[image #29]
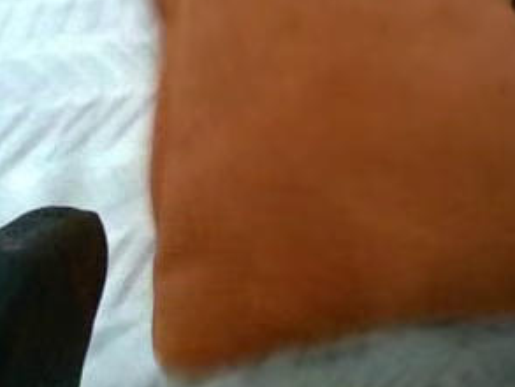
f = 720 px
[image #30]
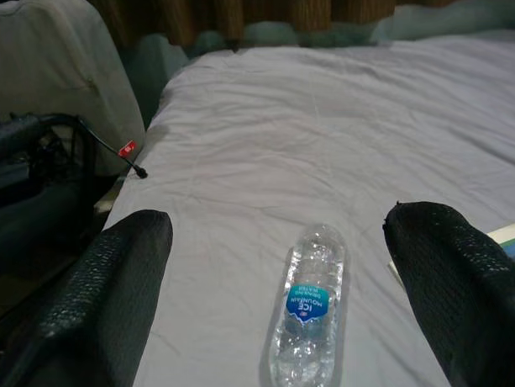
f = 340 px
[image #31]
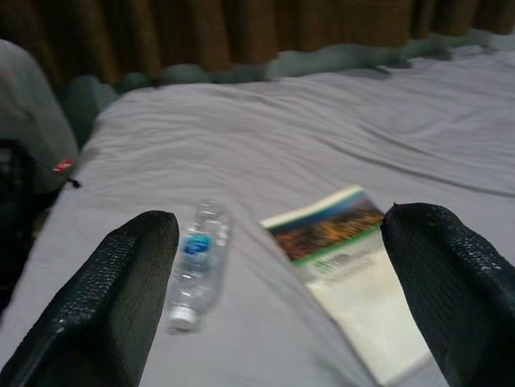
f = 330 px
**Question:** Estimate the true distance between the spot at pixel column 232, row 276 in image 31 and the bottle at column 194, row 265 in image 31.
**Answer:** 59 mm.

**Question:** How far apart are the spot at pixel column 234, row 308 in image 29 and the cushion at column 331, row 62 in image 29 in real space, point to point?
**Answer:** 95 mm.

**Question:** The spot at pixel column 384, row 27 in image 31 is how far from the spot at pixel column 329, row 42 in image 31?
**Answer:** 174 mm.

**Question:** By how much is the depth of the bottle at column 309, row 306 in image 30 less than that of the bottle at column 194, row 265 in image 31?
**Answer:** 119 mm.

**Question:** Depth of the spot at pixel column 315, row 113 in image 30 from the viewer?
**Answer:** 652 mm.

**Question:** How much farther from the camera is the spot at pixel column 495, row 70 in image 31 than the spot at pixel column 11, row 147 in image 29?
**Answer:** 715 mm.

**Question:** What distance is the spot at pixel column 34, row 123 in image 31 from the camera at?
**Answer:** 626 mm.

